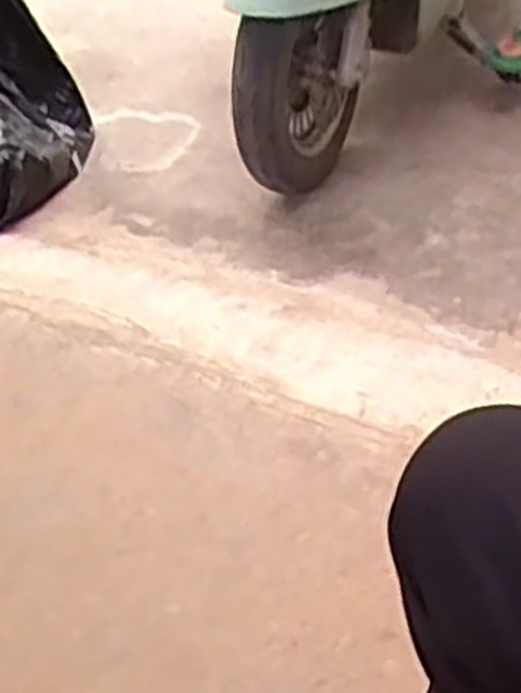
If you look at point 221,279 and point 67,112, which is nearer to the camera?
point 221,279

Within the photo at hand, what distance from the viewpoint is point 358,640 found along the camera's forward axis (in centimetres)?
97.3

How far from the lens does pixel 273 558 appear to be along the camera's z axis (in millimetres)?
1069

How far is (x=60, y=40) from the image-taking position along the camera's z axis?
7.515ft

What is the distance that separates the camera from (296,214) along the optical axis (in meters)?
1.643

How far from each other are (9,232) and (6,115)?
0.215 meters

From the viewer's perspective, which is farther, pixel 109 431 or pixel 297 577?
pixel 109 431

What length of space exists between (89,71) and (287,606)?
148.8cm

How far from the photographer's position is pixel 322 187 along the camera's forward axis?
1.645m

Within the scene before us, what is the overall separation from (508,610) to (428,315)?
1.002m

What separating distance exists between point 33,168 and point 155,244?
28.4cm

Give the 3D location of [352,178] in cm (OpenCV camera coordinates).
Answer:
(15.6, -27.9, 168.8)

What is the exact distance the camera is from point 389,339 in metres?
1.372

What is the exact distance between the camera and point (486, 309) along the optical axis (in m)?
1.423

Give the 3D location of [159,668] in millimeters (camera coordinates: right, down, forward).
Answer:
(-103, 328, 962)

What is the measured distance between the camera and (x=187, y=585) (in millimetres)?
1059

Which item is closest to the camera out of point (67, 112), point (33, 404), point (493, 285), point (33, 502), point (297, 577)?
point (297, 577)

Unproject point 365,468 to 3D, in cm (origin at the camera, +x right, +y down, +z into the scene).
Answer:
(12.5, 14.5, 114.6)

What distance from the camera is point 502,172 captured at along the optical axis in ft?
5.369

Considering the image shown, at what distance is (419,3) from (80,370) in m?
0.998

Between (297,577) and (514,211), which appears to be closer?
(297,577)

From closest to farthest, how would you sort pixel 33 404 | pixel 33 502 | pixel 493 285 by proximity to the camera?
1. pixel 33 502
2. pixel 33 404
3. pixel 493 285

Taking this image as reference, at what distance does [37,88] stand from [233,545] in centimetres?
111.1
